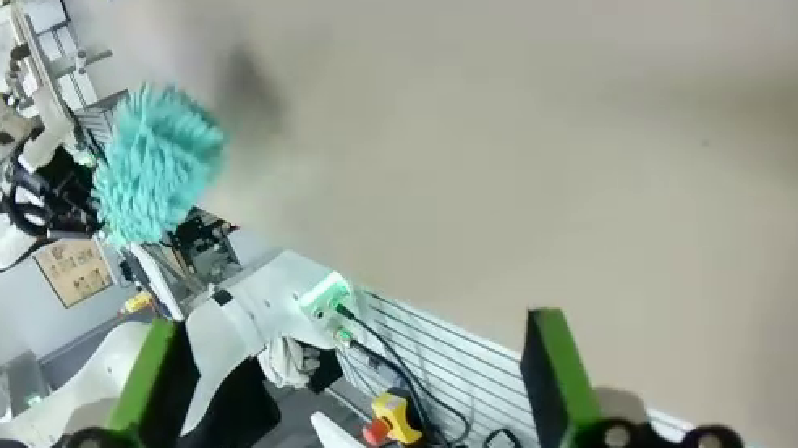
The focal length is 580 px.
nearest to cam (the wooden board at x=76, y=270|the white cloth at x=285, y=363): the white cloth
